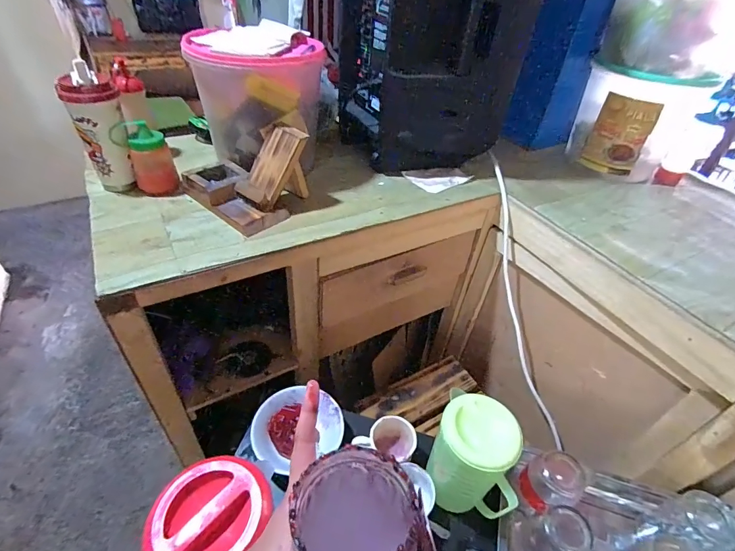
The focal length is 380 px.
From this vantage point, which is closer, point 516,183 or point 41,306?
point 516,183

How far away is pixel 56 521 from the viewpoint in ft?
3.876

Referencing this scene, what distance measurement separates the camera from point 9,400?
146.7 centimetres

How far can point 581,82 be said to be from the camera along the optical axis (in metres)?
0.927

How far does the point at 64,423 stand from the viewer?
1433mm

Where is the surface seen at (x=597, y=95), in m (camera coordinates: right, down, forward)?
(0.568, -0.447, 0.948)

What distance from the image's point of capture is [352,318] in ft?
2.810

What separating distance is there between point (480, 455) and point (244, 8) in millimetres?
1560

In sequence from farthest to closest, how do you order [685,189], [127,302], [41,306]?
[41,306] → [685,189] → [127,302]

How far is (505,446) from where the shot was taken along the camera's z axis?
516 mm

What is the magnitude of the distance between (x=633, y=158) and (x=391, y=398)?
795 millimetres

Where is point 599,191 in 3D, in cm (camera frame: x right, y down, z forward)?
(53.8, -19.6, 89.1)

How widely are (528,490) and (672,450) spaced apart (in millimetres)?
295

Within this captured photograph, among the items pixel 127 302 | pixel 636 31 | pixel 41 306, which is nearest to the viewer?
pixel 127 302

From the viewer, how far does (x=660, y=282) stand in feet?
2.120

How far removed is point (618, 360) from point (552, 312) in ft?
0.502

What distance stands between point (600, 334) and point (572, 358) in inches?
3.94

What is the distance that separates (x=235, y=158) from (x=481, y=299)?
68.2cm

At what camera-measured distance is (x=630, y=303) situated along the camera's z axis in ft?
2.216

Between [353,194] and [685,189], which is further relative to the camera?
[685,189]

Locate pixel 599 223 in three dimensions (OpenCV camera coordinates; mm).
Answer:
(471, -105, 777)

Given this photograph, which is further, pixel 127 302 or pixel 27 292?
pixel 27 292

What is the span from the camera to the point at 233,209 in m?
0.698
